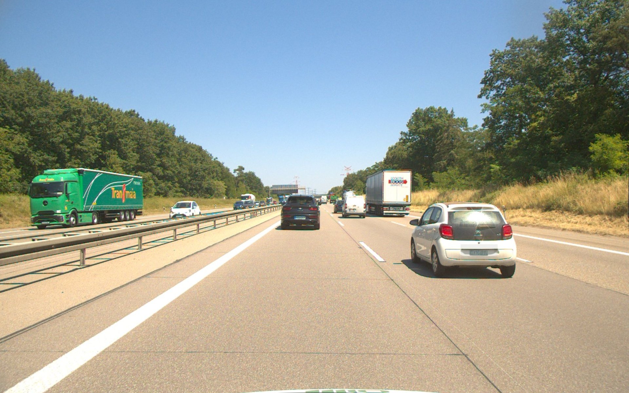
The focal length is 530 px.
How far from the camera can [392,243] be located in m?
18.6

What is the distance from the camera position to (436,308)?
7525mm

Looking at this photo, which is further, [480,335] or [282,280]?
[282,280]

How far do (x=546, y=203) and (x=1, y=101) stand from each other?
61871 millimetres

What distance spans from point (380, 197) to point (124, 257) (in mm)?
36944

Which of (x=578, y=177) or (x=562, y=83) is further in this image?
(x=562, y=83)

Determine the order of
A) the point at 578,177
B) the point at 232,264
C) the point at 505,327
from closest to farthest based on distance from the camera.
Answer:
the point at 505,327, the point at 232,264, the point at 578,177

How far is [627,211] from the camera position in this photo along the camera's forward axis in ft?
84.0

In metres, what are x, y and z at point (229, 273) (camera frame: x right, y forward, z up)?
(-1.85, 10.85, -1.57)

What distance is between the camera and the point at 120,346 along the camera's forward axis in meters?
5.52

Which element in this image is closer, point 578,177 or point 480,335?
point 480,335

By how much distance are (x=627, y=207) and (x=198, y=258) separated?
21.8 m

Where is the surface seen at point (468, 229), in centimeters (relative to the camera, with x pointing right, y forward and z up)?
(262, 933, -60)

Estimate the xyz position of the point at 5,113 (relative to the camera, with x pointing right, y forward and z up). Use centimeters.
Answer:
(-3811, 6416, 923)

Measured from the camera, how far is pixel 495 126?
60356 millimetres

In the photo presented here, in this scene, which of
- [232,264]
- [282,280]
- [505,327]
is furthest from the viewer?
[232,264]

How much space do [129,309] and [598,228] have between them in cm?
2348

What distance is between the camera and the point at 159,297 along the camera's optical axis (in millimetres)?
8148

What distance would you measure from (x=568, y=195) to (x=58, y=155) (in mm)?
72244

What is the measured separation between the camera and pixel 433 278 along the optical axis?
10488 mm

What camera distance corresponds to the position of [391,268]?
11.9 meters

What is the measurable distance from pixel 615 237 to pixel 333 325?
65.6 feet

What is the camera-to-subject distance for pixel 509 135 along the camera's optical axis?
60018 millimetres
